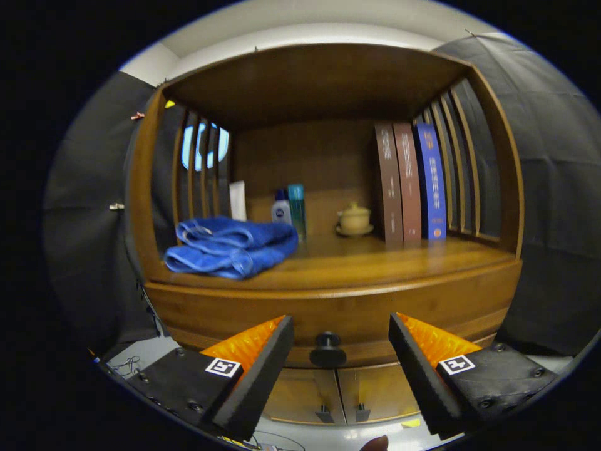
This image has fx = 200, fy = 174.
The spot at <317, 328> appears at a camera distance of 7.6 inches.
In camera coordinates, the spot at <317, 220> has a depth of 21.4 inches.
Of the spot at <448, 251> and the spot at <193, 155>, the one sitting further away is the spot at <193, 155>.
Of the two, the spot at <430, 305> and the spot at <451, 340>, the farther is the spot at <430, 305>.
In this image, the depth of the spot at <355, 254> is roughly 11.9 inches.
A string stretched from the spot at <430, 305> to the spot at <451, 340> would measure 4.5 inches.
